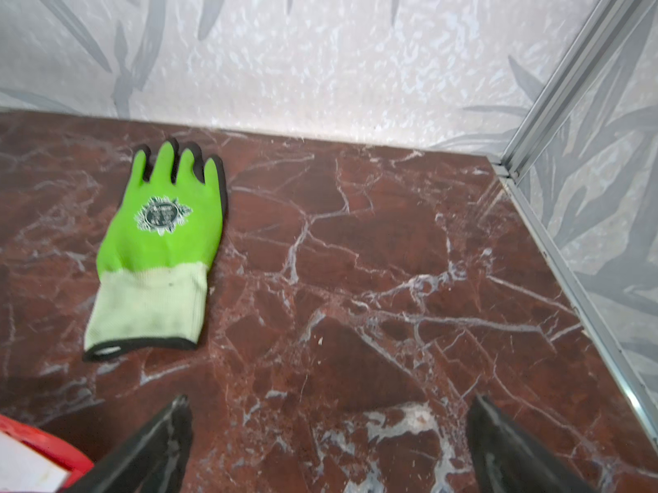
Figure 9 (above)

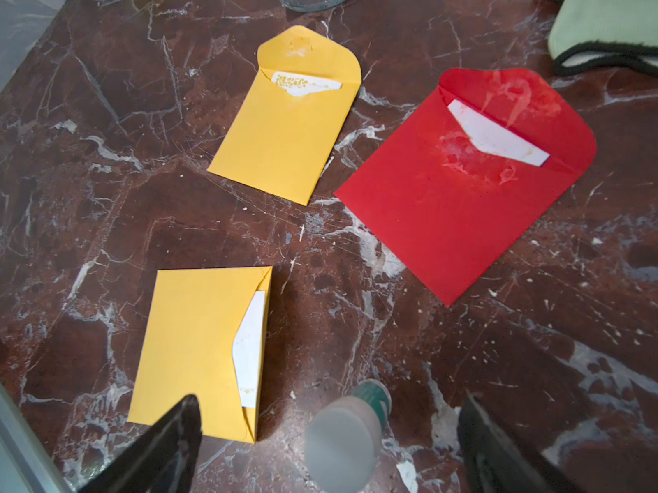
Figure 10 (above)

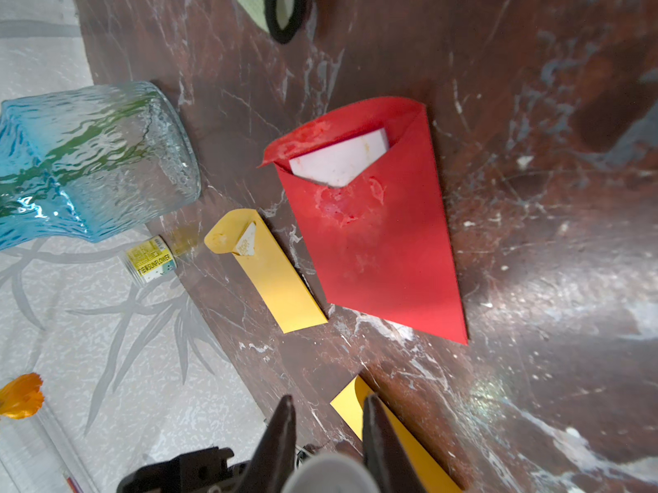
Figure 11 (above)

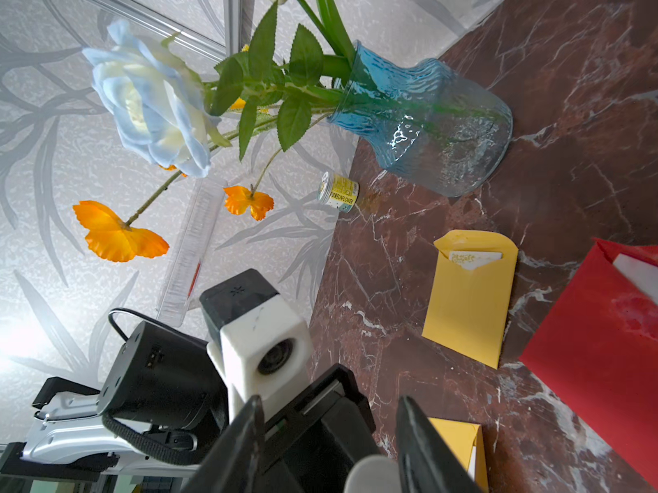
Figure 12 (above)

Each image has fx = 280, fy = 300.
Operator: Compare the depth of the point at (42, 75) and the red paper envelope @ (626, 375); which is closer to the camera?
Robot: The red paper envelope @ (626, 375)
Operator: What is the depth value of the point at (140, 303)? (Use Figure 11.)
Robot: 69.8 centimeters
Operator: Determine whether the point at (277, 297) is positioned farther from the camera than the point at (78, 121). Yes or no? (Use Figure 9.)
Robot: No
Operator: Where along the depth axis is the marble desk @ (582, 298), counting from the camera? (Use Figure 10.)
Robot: 15.3 centimeters
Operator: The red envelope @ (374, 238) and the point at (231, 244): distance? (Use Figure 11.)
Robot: 18.8 centimeters
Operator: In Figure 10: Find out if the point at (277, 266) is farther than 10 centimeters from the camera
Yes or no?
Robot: Yes
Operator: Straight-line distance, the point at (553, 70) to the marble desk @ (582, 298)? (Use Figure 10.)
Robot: 14.7 centimeters
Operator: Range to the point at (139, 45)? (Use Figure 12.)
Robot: 15.5 centimeters
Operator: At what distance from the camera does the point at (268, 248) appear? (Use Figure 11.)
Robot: 25.4 centimeters
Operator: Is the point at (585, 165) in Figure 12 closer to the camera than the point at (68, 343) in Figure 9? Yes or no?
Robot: No
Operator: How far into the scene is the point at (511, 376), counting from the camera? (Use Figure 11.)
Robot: 13.6 centimeters
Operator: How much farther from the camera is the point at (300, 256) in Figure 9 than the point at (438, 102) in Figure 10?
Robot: 6.7 centimeters
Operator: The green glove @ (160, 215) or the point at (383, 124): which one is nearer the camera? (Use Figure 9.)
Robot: The green glove @ (160, 215)
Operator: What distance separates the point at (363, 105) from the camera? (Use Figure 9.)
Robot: 41.1 centimeters
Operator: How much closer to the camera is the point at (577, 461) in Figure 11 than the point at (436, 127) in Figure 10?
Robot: 7.0 centimeters
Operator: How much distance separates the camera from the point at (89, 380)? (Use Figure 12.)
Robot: 70.0 centimeters
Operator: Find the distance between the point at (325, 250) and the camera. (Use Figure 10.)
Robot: 20.4 centimeters
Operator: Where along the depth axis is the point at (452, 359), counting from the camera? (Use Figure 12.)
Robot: 31.6 centimeters
